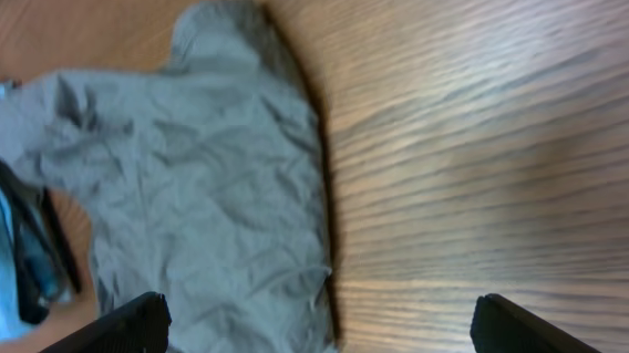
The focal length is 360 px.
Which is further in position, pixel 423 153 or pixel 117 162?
pixel 117 162

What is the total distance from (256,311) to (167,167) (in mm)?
120

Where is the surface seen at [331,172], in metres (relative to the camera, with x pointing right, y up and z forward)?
(0.013, 0.003, 0.264)

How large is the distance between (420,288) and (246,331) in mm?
127

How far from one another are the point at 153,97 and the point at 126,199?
10.0cm

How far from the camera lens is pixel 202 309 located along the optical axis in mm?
267

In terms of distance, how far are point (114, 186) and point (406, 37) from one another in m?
0.256

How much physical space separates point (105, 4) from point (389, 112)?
1.001 feet

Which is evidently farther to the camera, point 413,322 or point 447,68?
point 413,322

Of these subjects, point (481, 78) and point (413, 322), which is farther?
point (413, 322)

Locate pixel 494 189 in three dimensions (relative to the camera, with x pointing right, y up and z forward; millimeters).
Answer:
(107, -8, 211)

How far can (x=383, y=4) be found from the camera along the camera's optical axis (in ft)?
0.733

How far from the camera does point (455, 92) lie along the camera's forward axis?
0.696 feet

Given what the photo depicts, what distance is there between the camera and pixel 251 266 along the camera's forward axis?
0.807 ft

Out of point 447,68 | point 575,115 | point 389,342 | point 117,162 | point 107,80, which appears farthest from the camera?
point 117,162

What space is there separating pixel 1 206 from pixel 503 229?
53.4cm

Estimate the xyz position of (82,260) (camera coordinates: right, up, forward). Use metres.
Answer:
(-0.303, -0.110, 0.469)

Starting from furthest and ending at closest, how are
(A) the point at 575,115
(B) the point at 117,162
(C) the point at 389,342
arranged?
(B) the point at 117,162
(C) the point at 389,342
(A) the point at 575,115

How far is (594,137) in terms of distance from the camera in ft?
0.601

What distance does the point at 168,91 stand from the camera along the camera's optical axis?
237 mm

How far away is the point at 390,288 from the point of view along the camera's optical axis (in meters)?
0.258

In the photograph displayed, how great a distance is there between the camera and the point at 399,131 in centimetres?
23.3

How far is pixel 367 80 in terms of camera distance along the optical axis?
0.238 metres
